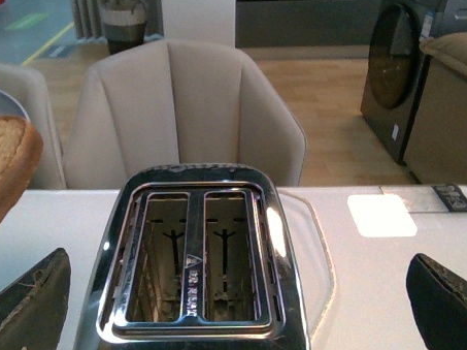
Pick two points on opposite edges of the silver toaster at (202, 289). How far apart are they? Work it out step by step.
Real size ≈ 15.1 cm
Edges: (89, 289), (301, 289)
Size in the image = 301 - 89 = 212 px
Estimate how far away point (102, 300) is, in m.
0.283
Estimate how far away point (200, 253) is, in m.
0.317
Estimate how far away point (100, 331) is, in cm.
26.1
